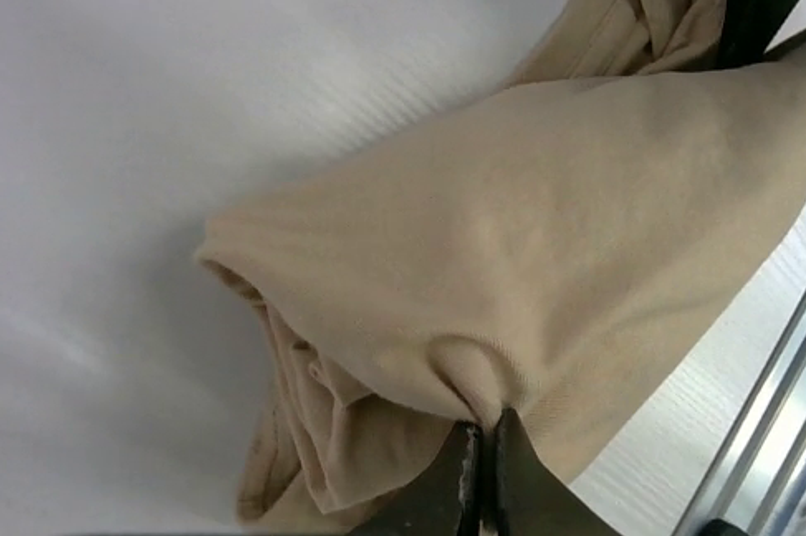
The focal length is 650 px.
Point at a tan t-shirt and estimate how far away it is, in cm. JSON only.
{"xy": [566, 242], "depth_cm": 16.0}
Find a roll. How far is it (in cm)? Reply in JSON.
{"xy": [533, 225], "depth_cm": 15.9}
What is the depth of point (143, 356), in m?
0.18
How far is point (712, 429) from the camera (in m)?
0.29
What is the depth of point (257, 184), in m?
0.19
